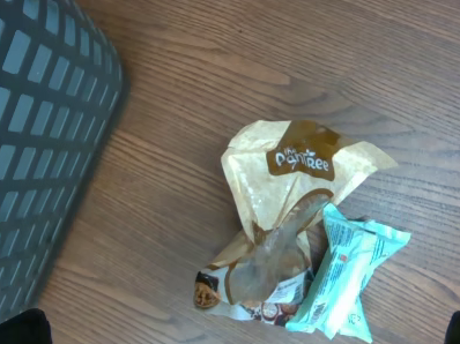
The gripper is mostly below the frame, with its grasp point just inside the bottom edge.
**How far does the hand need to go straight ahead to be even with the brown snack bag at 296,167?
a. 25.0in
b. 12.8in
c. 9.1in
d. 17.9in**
c.

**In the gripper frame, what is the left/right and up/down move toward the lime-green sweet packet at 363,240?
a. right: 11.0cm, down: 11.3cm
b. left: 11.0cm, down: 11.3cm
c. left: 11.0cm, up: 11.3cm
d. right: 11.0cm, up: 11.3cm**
a.

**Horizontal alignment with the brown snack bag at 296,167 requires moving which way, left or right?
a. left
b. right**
b.

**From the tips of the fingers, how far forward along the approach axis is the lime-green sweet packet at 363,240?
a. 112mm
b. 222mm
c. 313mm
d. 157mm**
b.

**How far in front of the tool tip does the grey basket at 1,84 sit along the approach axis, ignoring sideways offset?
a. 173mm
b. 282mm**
a.

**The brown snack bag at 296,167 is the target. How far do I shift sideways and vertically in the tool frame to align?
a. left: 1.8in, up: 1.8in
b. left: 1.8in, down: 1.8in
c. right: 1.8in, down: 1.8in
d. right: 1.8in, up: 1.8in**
c.

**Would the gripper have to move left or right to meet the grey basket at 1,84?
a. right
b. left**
b.

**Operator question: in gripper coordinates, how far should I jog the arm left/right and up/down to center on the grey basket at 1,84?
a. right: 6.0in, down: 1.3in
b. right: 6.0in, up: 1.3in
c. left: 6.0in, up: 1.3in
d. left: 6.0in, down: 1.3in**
c.

